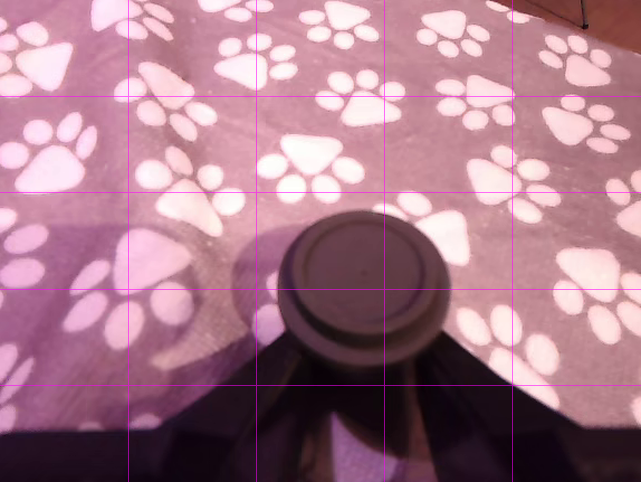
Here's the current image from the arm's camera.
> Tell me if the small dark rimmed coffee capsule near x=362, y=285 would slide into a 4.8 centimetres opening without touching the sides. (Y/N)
Y
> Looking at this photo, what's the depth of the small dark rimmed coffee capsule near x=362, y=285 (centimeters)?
approx. 9.5 centimetres
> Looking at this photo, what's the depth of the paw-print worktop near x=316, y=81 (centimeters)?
approx. 19.3 centimetres
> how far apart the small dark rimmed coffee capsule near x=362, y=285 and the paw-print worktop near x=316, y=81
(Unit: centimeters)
approx. 11.9 centimetres
